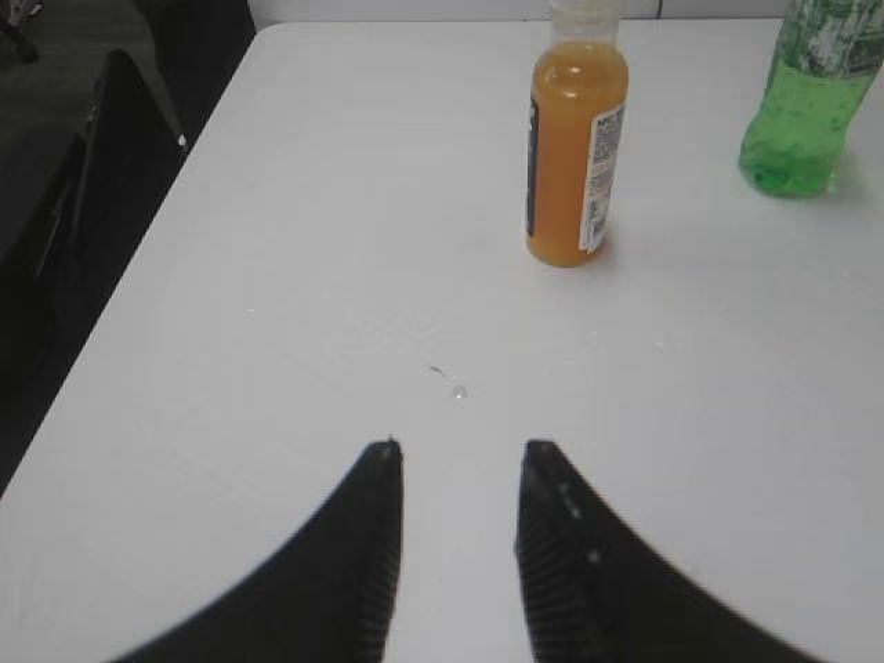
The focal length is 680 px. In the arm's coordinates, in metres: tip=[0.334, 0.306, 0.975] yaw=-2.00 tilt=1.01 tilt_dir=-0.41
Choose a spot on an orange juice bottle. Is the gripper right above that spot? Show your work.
Orange juice bottle: at (575, 151)
Going straight down, the gripper lands: below the image
Offset right in the image ≈ 0.063 m
Offset up in the image ≈ 0.248 m
Image right, in the arm's axes = (cos(yaw), sin(yaw)) = (cos(-2.00), sin(-2.00)) = (-0.416, -0.909)
Image up, in the arm's axes = (-sin(yaw), cos(yaw)) = (0.909, -0.416)
Move = offset right × image right + offset up × image up = 0.063 × (-0.416, -0.909) + 0.248 × (0.909, -0.416) = (0.199, -0.160) m
New position = tip + move = (0.334, 0.306) + (0.199, -0.160) = (0.533, 0.146) m
Distance to move = √(0.199² + (-0.160)²) = 0.255 m
Lined up (within 0.02 m)? 0.255 ≥ 0.02, so no
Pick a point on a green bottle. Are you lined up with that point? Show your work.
Green bottle: at (810, 95)
Going straight down, the gripper lands: below the image
Offset right in the image ≈ 0.211 m
Offset up in the image ≈ 0.310 m
Image right, in the arm's axes = (cos(yaw), sin(yaw)) = (cos(-2.00), sin(-2.00)) = (-0.416, -0.909)
Image up, in the arm's axes = (-sin(yaw), cos(yaw)) = (0.909, -0.416)
Move = offset right × image right + offset up × image up = 0.211 × (-0.416, -0.909) + 0.310 × (0.909, -0.416) = (0.194, -0.321) m
New position = tip + move = (0.334, 0.306) + (0.194, -0.321) = (0.528, -0.015) m
Distance to move = √(0.194² + (-0.321)²) = 0.375 m
Lined up (within 0.02 m)? 0.375 ≥ 0.02, so no
